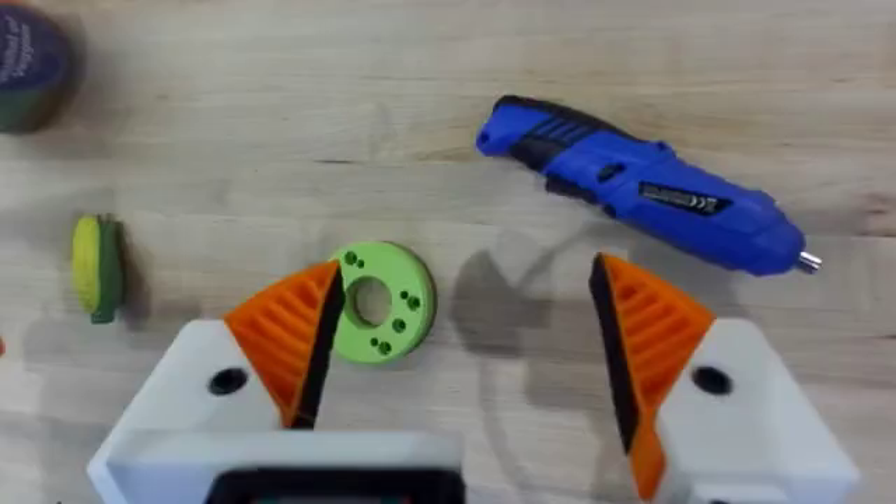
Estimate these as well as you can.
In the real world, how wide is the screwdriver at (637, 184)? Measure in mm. 51 mm
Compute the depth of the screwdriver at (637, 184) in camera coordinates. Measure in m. 0.304 m
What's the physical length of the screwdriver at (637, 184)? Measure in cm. 22.1 cm
